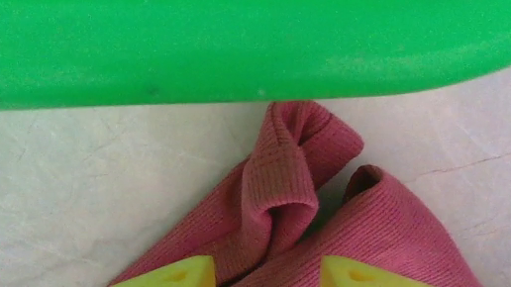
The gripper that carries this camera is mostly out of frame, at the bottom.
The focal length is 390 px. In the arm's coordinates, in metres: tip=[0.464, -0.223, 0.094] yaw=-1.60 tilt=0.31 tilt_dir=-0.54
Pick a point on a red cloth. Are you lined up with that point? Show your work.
Red cloth: pixel (290, 178)
Going straight down, the gripper lands at: (250, 219)
Gap right in the image ~ 0.013 m
Gap up in the image ~ 0.014 m
Image right, in the arm's axes = (cos(yaw), sin(yaw)) = (cos(-1.60), sin(-1.60)) = (-0.029, -1.000)
Image up, in the arm's axes = (-sin(yaw), cos(yaw)) = (1.000, -0.029)
Move = gap right * image right + gap up * image up = 0.013 * (-0.029, -1.000) + 0.014 * (1.000, -0.029) = (0.014, -0.013) m
Goal = tip + move = (0.464, -0.223) + (0.014, -0.013) = (0.478, -0.236) m
Length of the move = sqrt(0.014**2 + (-0.013)**2) = 0.019 m
Lined up (within 0.02 m)? 0.019 < 0.02, so yes
